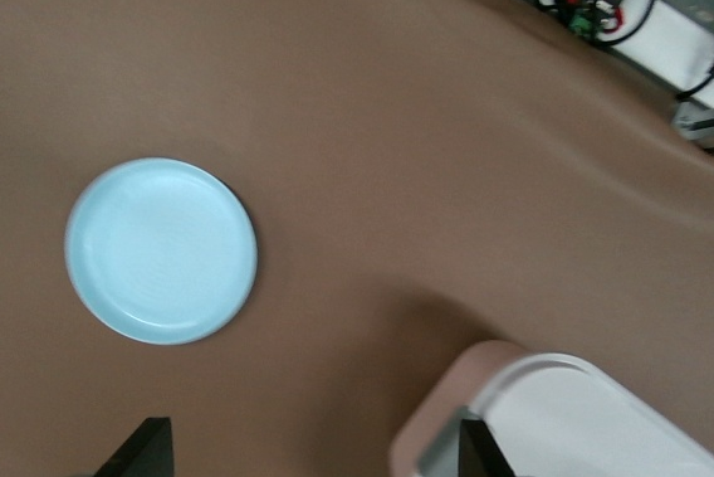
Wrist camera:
How far do you have to raise or lower the gripper, in its own frame, to point straight at the light blue plate located at (161, 257), in meters? -> up: 0.038 meters
side-to-side offset of the light blue plate located at (161, 257) from fingertips
Answer in meters. -> left: 0.178 meters
Suppose you drive the end effector forward by 0.26 meters. Would you still come up short of the light blue plate located at (161, 257)? Reply YES or NO. -> YES
